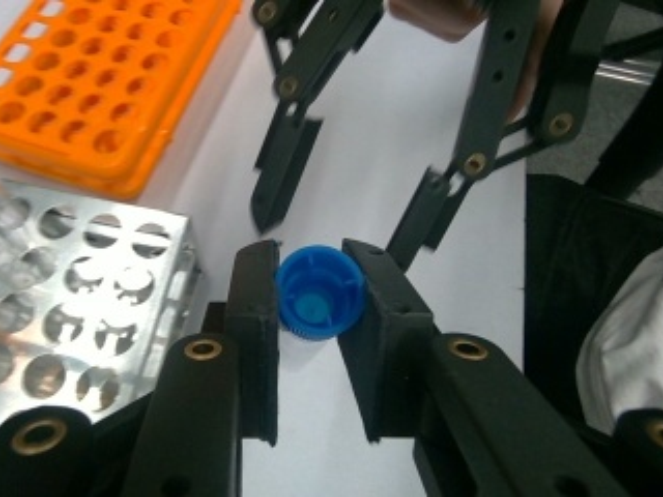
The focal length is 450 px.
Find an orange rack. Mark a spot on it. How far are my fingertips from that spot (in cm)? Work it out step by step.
Where the fingertips would meet: pixel (305, 278), depth ≈ 11.4 cm
Orange rack: pixel (71, 104), depth ≈ 27.8 cm
Ahead = object depth − fingertip depth = 27.8 − 11.4 = 16.4 cm
Right of the fingertips ≈ -13.1 cm
Down from the fingertips ≈ -9.7 cm
Straight-line distance = √(ahead² + right² + down²) = √(16.4² + (-13.1)² + (-9.7)²) = 23.1 cm
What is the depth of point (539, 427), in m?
0.06
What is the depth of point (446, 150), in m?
0.33
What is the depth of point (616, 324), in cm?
35.9
